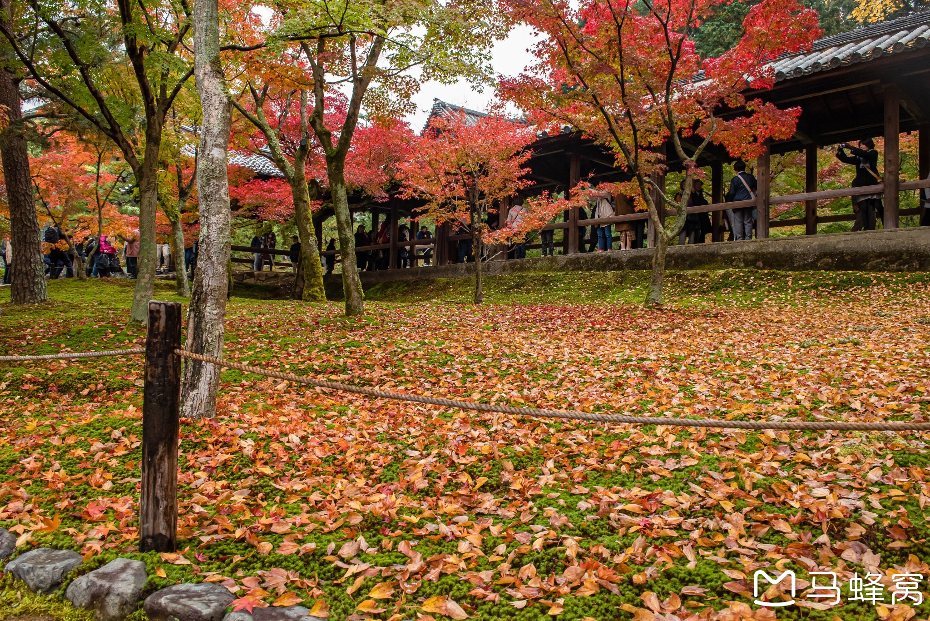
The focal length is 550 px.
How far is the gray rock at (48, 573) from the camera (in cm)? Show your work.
Opposite edges: (6, 564), (80, 563)
True span ≈ 36.1 cm
Span in the image = √((80 - 6)² + (564 - 563)²) = 74 px
Depth = focal length × true span / span in the image = 550 × 36.1 / 74 = 268.3 cm
